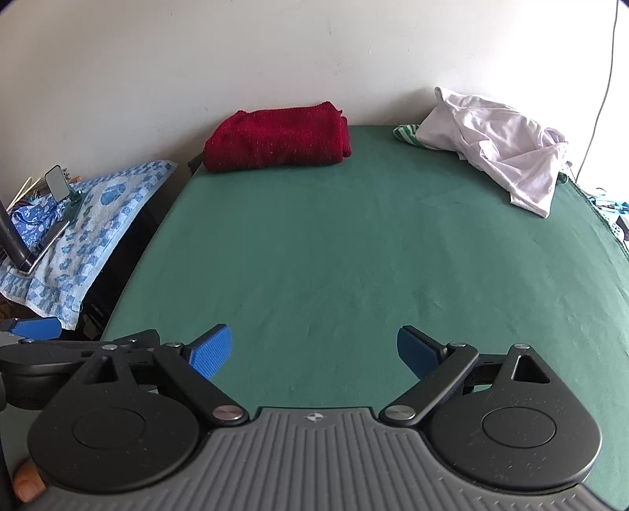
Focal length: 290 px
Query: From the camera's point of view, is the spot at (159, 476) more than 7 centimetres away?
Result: Nope
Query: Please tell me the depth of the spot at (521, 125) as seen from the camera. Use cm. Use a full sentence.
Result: From the lens, the spot at (521, 125) is about 40.8 centimetres away.
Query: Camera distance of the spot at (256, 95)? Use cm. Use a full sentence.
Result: The spot at (256, 95) is at a depth of 54.7 centimetres.
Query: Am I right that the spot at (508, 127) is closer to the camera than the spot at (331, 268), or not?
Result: Nope
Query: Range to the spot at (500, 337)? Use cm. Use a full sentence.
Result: The depth of the spot at (500, 337) is 23.5 centimetres.
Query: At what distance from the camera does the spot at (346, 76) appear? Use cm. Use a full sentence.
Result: The distance from the camera to the spot at (346, 76) is 51.6 centimetres.
